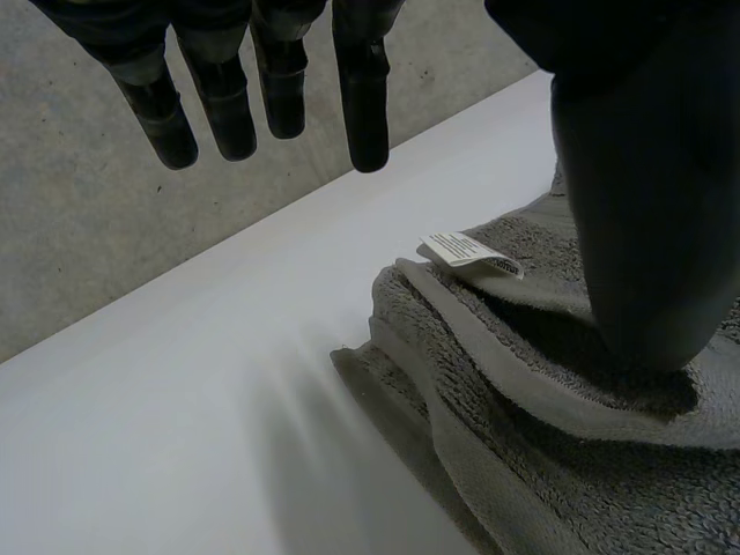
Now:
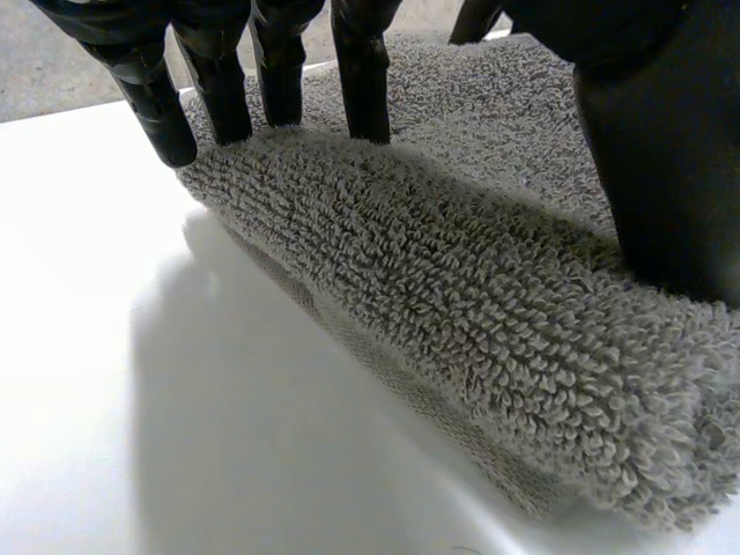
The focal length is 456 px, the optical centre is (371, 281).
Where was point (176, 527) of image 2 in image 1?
out of view
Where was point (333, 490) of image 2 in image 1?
out of view
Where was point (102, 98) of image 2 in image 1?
[266, 212]
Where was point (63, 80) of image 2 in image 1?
[234, 206]
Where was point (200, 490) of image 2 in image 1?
out of view
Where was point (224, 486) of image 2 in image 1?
out of view
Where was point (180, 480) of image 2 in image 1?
out of view
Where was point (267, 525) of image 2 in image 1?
out of view
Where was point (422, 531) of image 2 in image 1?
out of view
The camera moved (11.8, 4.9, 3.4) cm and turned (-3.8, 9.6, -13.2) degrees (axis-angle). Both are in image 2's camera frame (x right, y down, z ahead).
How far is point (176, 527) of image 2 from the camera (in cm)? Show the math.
Match in image 1: out of view, so can't triangulate
Depth by eye ≈ 18.5 cm
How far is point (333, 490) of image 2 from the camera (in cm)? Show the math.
Match in image 1: out of view, so can't triangulate
Depth by eye ≈ 19.4 cm
